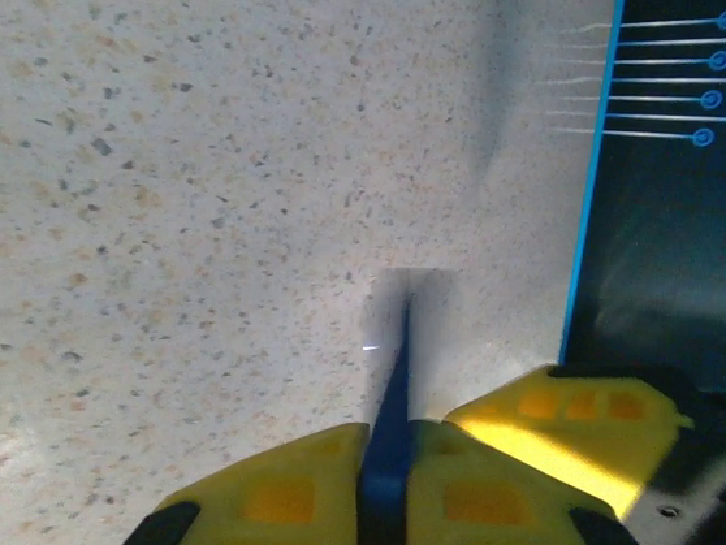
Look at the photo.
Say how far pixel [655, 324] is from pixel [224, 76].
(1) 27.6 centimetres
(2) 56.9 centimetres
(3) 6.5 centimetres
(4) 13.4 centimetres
(2)
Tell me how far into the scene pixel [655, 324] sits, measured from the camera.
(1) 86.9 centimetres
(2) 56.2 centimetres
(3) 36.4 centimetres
(2)
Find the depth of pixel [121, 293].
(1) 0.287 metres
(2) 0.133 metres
(2)
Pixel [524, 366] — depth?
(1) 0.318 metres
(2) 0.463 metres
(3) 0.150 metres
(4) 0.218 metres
(2)
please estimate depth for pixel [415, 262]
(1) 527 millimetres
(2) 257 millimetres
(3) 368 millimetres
(2)
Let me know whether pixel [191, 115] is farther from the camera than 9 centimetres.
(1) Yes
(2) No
(1)
